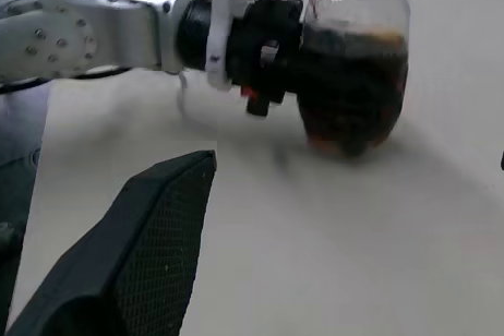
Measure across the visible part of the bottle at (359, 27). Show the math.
True span ≈ 6.5 cm
Edges: (305, 24), (408, 30)
Span in the image = sqrt((408 - 305)^2 + (30 - 24)^2) = 103 px
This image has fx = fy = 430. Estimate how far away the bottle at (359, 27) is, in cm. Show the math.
Depth = focal length * true span / span in the image = 430 * 6.5 / 103 = 27.1 cm
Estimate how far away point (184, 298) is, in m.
0.081
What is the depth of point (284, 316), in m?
0.211
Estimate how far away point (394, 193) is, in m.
0.278
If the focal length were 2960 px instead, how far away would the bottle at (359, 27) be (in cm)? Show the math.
Depth = focal length * true span / span in the image = 2960 * 6.5 / 103 = 186.8 cm
